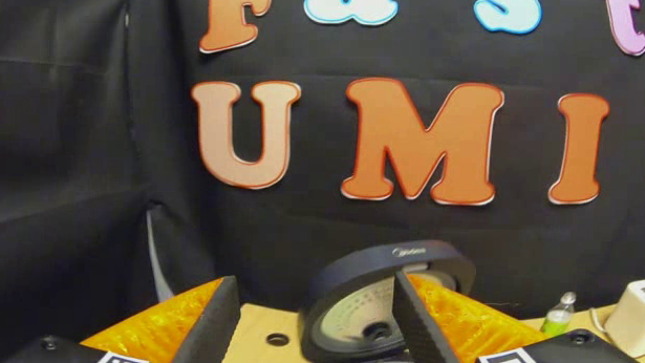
Q1. Is the spot at (549, 211) more than 950 mm from where the picture was taken? Return a boolean.
A1. false

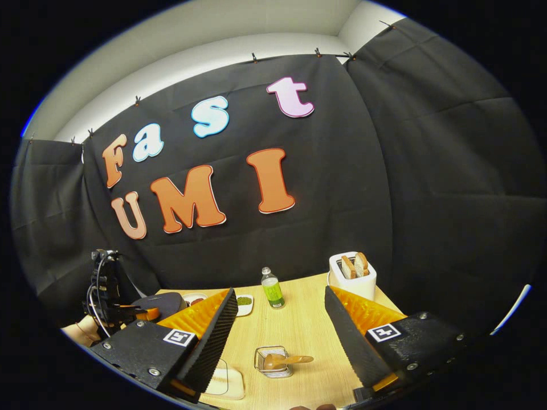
Q2. Is the spot at (288, 131) more than 1000 mm from where the picture was taken? Return a boolean.
A2. false

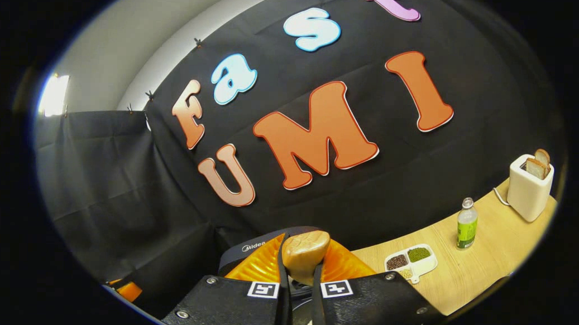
Q3. Is the spot at (314, 171) more than 900 mm from where the picture was taken? Return a boolean.
A3. false

